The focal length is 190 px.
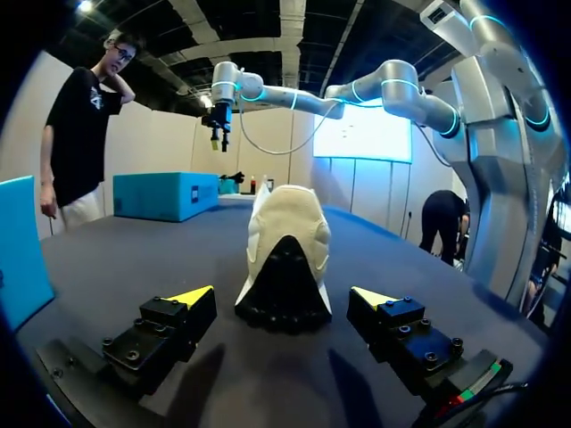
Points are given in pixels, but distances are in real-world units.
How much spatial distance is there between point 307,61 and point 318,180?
326.1 centimetres

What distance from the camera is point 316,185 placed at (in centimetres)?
230.3

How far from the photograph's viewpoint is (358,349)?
0.12 metres

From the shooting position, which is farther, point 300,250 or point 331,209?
point 331,209

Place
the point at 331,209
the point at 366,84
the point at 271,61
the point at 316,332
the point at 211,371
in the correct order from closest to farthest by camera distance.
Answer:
the point at 211,371 → the point at 316,332 → the point at 366,84 → the point at 331,209 → the point at 271,61

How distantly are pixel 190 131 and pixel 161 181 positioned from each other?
2.66 meters

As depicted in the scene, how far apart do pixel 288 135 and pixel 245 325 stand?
2438mm

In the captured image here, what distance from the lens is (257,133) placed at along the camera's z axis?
2390 mm

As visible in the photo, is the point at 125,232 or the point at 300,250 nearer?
the point at 300,250

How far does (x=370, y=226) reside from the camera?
2.006ft

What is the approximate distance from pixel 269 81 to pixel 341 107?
175.74 inches

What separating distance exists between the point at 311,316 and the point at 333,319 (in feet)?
0.11

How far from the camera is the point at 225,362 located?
10.3 centimetres

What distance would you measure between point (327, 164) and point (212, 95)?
1856 mm

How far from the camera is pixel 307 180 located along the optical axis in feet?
7.63

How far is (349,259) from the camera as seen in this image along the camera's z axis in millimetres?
325

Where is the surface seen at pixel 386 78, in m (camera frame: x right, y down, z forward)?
(0.300, -0.406, 0.375)

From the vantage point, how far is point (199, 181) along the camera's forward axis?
586 mm

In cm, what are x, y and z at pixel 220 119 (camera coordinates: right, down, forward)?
(-23.1, -36.5, 59.7)

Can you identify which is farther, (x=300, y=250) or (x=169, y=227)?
(x=169, y=227)

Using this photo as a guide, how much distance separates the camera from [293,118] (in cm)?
222.1

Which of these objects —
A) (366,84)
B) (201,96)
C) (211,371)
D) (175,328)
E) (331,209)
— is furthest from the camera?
(201,96)

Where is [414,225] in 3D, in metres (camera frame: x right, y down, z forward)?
(1.794, 0.095, 2.143)
